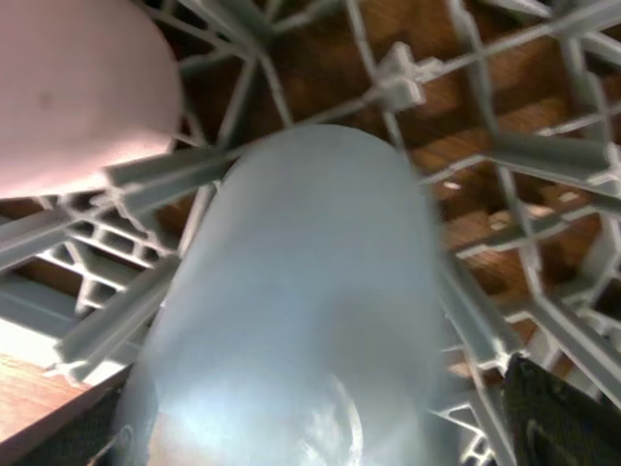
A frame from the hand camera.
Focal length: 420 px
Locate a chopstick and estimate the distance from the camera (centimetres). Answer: The camera can't see the chopstick from here.
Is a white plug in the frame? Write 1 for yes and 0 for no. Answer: 0
Which of the spot at pixel x=148, y=201 and the light-blue cup at pixel x=295, y=298 is at the front, depth-wise? Answer: the light-blue cup at pixel x=295, y=298
Where in the image do you see the pink cup, and how far from the camera (in centimetres)? Answer: x=23, y=91, 10 centimeters
